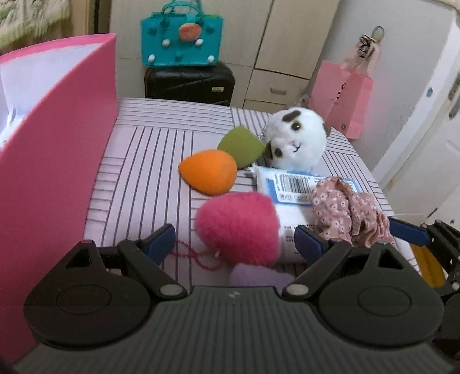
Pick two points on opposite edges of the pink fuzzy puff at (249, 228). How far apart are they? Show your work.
Real span ≈ 6.3 cm
Opposite edges: (195, 228), (279, 228)
Span in pixels = 279 - 195 = 84 px
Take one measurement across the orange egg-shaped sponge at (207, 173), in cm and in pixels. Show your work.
Real span ≈ 4.9 cm
Opposite edges: (185, 181), (236, 164)
Span in pixels = sqrt((236 - 185)^2 + (181 - 164)^2) = 54 px
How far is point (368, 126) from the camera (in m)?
0.696
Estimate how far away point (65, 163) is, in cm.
10.9
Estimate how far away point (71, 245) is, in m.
0.114
